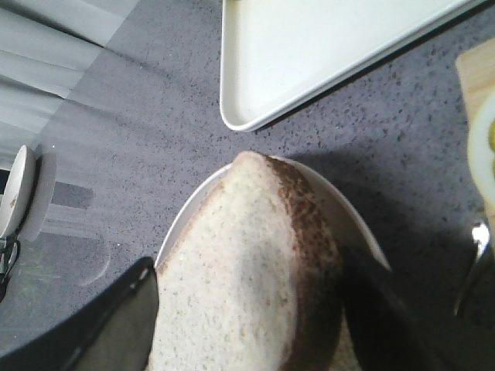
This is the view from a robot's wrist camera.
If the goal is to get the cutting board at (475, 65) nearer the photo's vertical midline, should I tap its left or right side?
right

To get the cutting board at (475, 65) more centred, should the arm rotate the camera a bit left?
no

